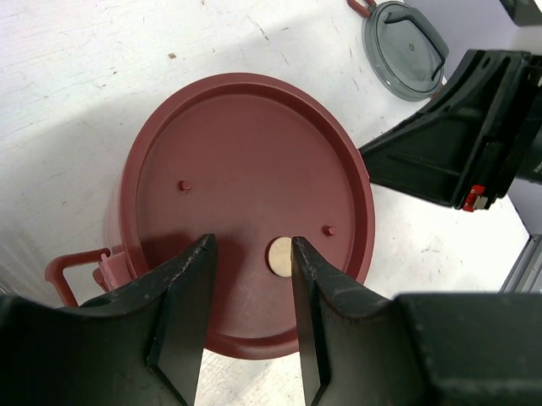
TCP lateral offset to the small handle at (x=59, y=264)	9 cm to the left.
